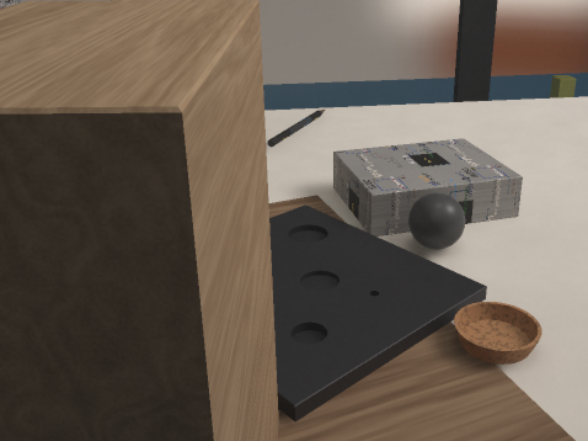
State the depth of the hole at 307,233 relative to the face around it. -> Roughly 0.5 cm
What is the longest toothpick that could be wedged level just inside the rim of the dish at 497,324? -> Roughly 4.6 cm
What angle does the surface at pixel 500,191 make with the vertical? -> Roughly 0 degrees
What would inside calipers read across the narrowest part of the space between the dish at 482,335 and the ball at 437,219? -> Roughly 7.9 cm
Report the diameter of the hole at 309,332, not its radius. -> Roughly 2.2 cm
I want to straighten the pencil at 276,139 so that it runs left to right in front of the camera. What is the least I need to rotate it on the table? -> Roughly 64 degrees
